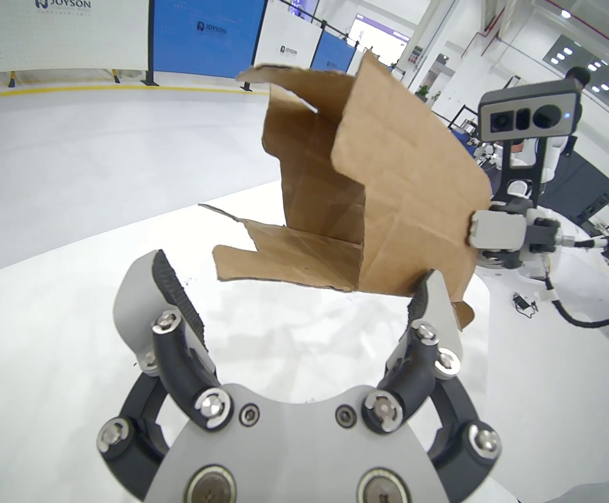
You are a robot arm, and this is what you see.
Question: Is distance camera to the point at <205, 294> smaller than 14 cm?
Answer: No.

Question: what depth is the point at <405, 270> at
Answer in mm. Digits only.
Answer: 112

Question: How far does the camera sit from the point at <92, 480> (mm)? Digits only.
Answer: 162

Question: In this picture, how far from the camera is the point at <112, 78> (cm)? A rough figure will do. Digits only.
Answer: 210

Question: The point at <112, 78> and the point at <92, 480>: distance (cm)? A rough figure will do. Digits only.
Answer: 323

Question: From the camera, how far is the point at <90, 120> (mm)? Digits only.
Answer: 1566

